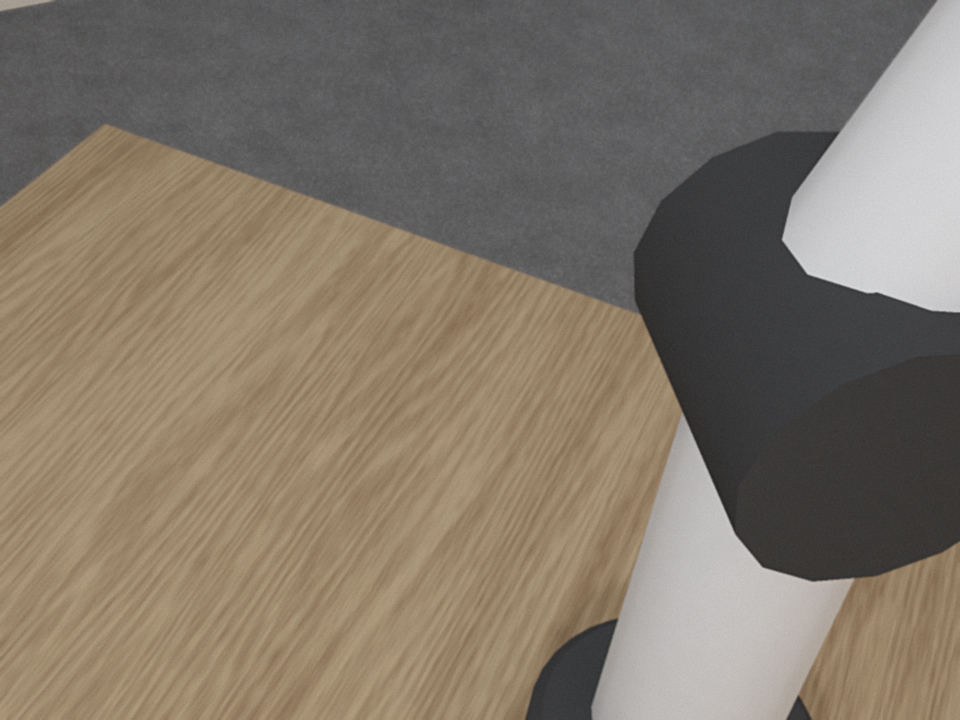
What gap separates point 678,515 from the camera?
335mm

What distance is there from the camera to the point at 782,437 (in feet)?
0.879

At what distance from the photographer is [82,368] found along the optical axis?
0.551m

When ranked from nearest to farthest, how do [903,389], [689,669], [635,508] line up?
[903,389]
[689,669]
[635,508]

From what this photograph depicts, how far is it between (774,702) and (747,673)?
0.066 ft

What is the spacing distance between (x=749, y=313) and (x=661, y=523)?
80mm

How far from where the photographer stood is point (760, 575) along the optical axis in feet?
1.067

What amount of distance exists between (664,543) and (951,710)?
0.638 ft

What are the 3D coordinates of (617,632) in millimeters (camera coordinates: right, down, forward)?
(40, 78, 390)

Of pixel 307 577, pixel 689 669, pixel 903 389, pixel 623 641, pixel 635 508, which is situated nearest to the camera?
pixel 903 389

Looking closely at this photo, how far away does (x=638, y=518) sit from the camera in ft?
1.729

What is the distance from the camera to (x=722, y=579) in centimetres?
33.1

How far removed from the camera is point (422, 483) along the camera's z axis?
0.527 metres

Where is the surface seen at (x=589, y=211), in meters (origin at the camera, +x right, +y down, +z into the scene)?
(0.143, -0.194, 1.773)

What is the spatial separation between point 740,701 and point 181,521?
0.229 m

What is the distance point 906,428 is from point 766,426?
0.097 ft

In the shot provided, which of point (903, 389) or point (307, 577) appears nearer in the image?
point (903, 389)

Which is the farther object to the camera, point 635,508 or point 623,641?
point 635,508

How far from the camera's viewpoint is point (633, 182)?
183.4cm

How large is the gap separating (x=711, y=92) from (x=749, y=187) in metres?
1.791

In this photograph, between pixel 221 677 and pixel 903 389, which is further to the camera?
pixel 221 677

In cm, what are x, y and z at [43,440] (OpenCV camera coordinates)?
(-16.8, 3.1, 52.0)

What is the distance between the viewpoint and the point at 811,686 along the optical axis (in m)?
0.478
